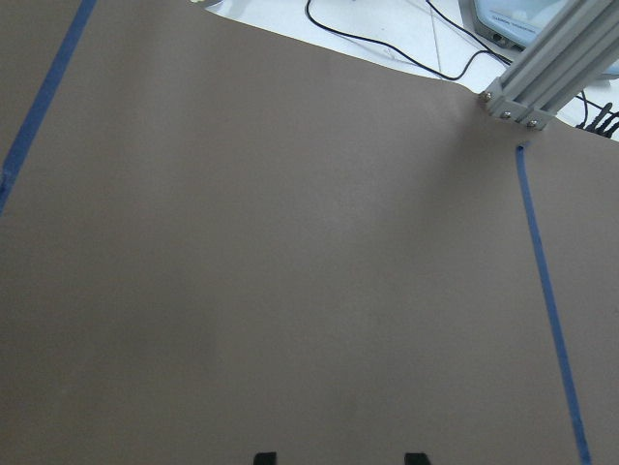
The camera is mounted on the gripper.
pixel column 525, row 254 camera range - 378 mm
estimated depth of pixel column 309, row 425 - 258 mm
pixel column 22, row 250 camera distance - 251 mm
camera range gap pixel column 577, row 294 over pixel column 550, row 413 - 63 mm
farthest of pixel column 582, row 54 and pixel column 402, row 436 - pixel column 582, row 54
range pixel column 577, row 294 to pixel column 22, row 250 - 407 mm
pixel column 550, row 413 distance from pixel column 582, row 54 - 292 mm
